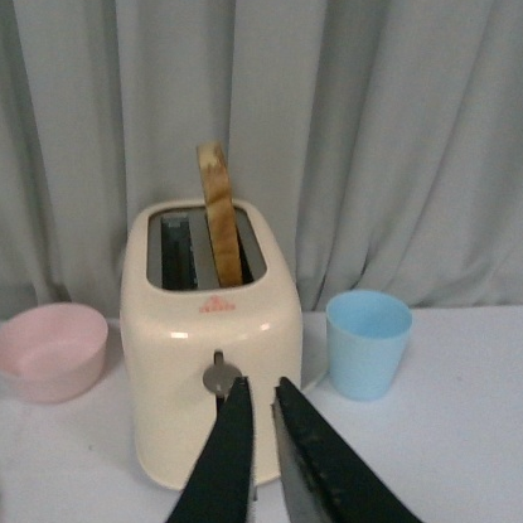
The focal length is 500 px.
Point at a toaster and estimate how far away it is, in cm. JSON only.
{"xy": [187, 325], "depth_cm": 31.8}
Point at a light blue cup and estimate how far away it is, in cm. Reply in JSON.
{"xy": [368, 321], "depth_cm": 48.5}
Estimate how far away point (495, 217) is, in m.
0.505
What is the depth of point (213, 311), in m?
0.326
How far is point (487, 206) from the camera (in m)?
0.499
